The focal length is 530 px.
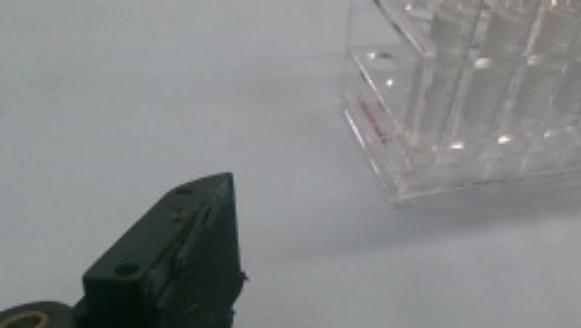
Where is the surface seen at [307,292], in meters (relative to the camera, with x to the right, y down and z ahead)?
(0.007, 0.047, 0.191)

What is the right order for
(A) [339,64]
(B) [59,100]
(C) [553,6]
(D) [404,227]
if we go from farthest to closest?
(A) [339,64], (B) [59,100], (D) [404,227], (C) [553,6]

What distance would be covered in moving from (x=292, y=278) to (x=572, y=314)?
10.7cm

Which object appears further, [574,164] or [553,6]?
[574,164]

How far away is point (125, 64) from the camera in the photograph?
30.4cm

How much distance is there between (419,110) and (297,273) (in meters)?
0.078

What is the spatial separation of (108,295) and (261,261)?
0.136 meters

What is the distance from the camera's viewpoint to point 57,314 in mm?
70

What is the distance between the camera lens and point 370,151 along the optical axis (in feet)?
0.824

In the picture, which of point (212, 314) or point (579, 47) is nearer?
point (212, 314)

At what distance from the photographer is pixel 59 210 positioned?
0.221 m

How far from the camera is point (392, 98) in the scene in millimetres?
231

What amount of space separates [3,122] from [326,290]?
0.171 metres

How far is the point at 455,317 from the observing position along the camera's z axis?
183 millimetres

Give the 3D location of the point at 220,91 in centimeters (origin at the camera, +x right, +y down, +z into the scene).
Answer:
(-3.5, -3.8, 28.8)

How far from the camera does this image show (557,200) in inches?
9.10

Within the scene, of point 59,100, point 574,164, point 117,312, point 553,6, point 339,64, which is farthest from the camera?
point 339,64

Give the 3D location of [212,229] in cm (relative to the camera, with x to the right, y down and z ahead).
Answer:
(-1.2, 1.1, 8.6)

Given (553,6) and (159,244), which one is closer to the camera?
(159,244)

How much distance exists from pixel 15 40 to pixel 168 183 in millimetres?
150

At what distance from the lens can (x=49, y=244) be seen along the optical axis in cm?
20.7

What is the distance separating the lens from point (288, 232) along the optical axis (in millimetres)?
214

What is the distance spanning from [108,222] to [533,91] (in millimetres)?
178
